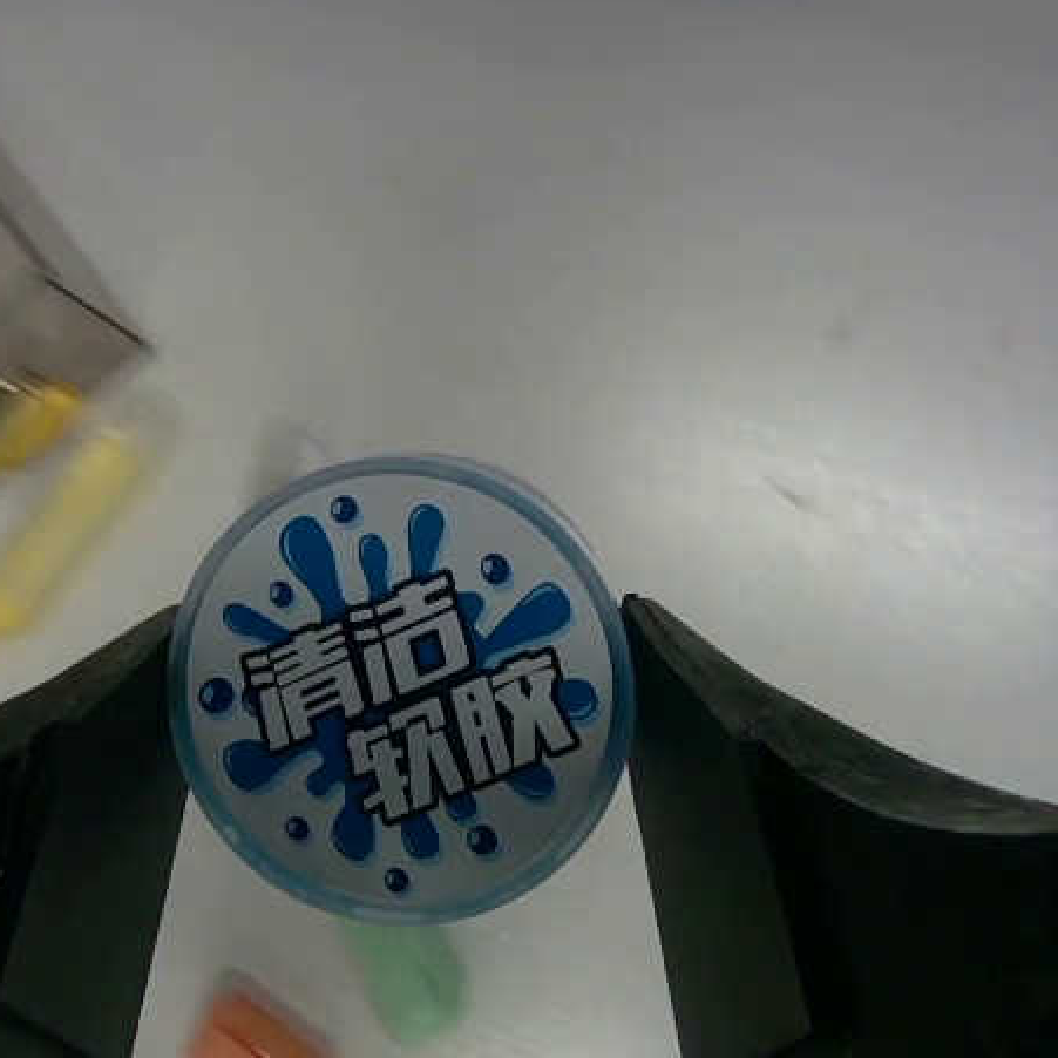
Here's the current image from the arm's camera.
(1) For a two-finger grasp, how wide is the blue splash label at (404, 669)?
Solution: 2.4 in
